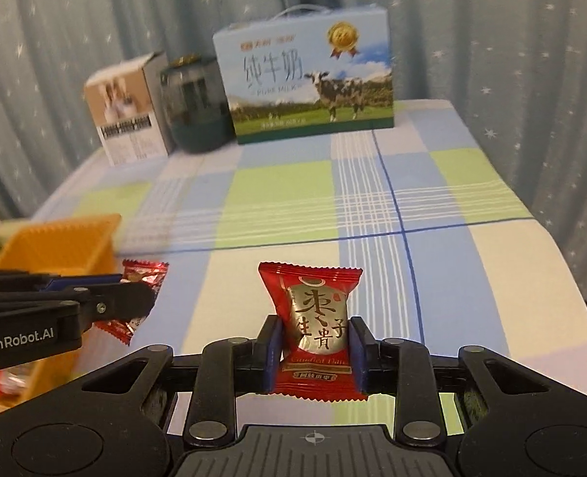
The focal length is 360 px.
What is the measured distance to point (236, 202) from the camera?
1.608ft

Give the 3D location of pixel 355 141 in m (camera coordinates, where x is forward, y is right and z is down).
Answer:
(0.568, 0.099, -0.157)

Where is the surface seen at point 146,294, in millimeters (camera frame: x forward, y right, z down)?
(186, -80, 30)

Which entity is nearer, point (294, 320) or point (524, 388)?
point (524, 388)

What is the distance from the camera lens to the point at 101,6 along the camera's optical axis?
633 millimetres

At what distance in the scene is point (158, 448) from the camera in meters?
0.051

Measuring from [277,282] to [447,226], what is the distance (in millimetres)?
298

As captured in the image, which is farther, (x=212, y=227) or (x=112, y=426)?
(x=212, y=227)

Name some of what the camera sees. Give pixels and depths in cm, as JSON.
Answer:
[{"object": "bigger red snack packet", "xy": [313, 306], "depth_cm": 14.1}, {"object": "tray", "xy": [62, 242], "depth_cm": 42.4}]

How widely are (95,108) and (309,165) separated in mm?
420

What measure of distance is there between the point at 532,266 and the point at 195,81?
0.555m

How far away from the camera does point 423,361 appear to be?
0.273 feet

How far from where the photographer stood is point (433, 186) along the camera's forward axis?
441mm

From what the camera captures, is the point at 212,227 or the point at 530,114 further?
the point at 530,114

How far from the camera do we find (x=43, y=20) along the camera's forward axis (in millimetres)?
647

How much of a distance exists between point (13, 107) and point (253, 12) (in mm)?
828

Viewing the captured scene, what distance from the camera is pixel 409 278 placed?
34.2 cm

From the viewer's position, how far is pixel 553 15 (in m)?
0.568
